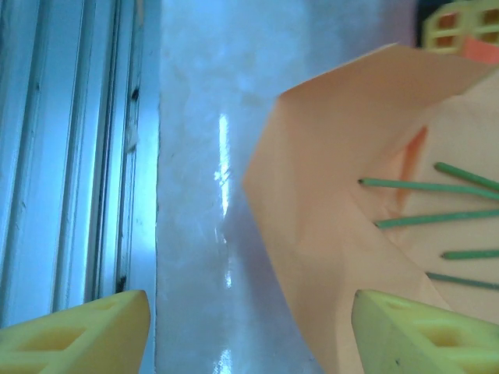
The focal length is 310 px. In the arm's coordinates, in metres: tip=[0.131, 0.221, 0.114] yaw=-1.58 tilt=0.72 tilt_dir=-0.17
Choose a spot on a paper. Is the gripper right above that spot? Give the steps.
Paper: pixel (326, 245)
Going straight down, the gripper lands at: (226, 288)
Offset right in the image ≈ 0.065 m
Offset up in the image ≈ 0.027 m
Image right, in the arm's axes = (cos(yaw), sin(yaw)) = (cos(-1.58), sin(-1.58)) = (-0.009, -1.000)
Image up, in the arm's axes = (-sin(yaw), cos(yaw)) = (1.000, -0.009)
Move = offset right × image right + offset up × image up = 0.065 × (-0.009, -1.000) + 0.027 × (1.000, -0.009) = (0.026, -0.065) m
Target = tip + move = (0.131, 0.221) + (0.026, -0.065) = (0.157, 0.156) m
Distance to move = √(0.026² + (-0.065)²) = 0.070 m
Lined up (within 0.02 m)? 0.070 ≥ 0.02, so no
